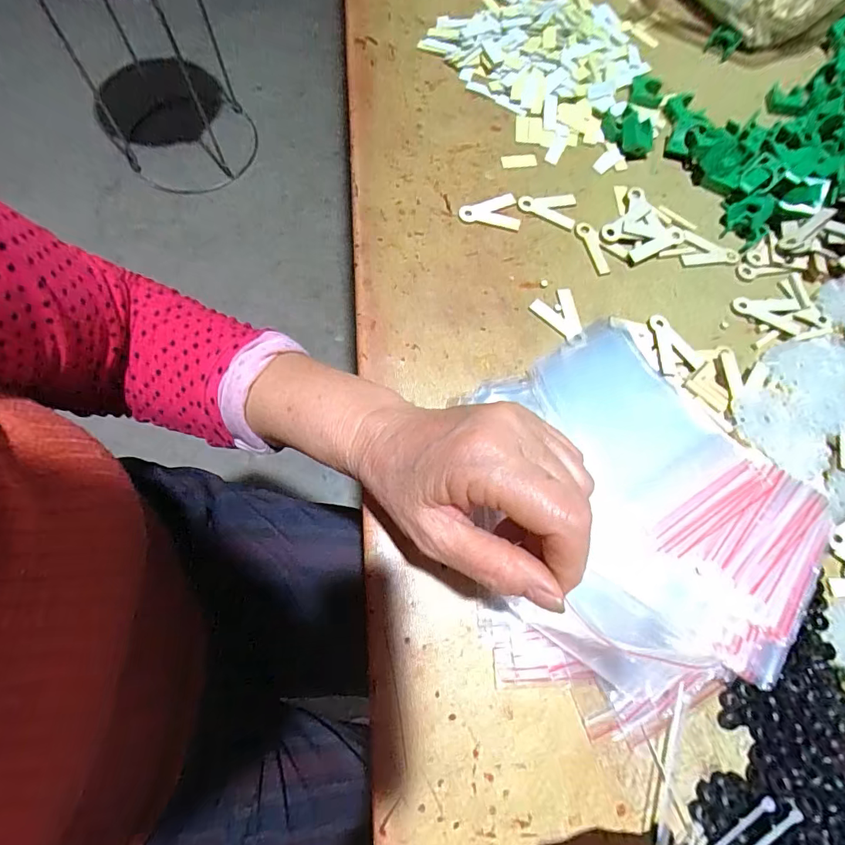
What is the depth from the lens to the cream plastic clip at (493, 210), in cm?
33.8
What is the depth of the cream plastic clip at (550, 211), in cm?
34.3
